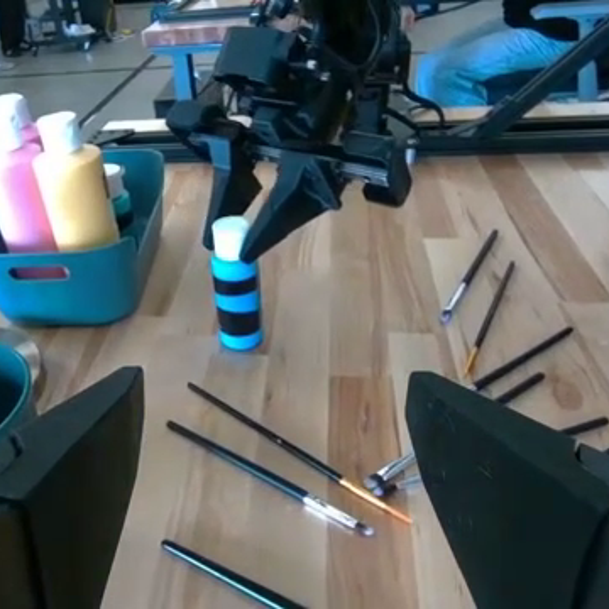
Could a parallel gripper set to 7 centimeters close around the yellow bottle seen at (68, 166)? Answer: yes
Which is nearer in depth, the blue bin or the white cap seen at (230, 227)? Answer: The white cap is nearer.
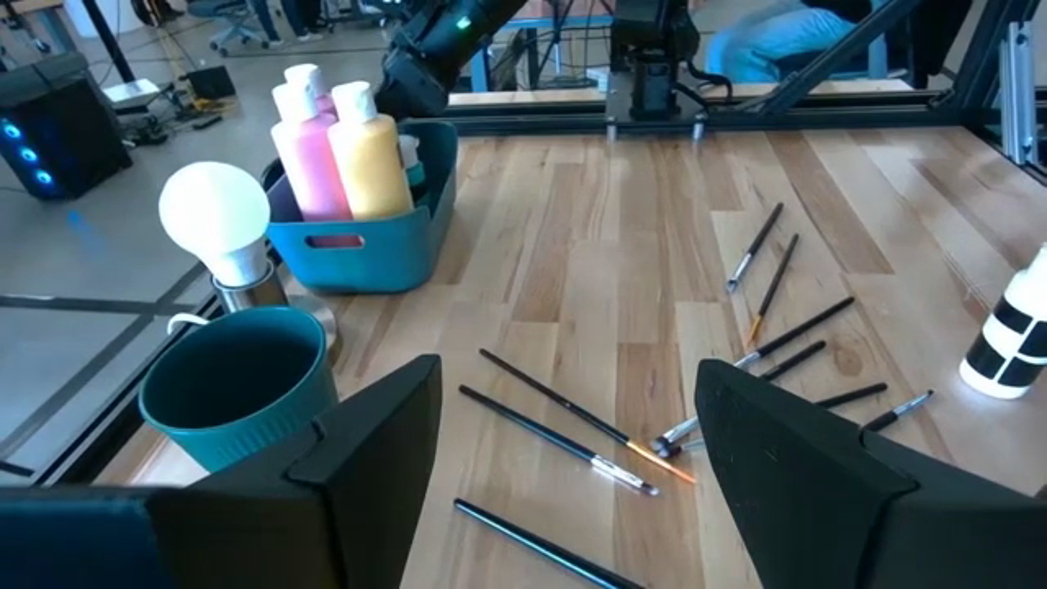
Which is nearer in depth, the blue bin or the white cap seen at (350, 95)? Answer: The white cap is nearer.
